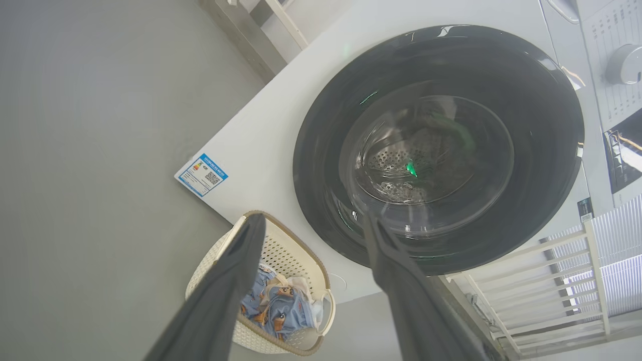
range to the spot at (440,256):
51.8cm.
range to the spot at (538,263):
149.0cm.
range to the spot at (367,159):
50.1cm.
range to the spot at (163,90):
65.0cm.
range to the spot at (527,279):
156.8cm.
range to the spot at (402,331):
6.9cm.
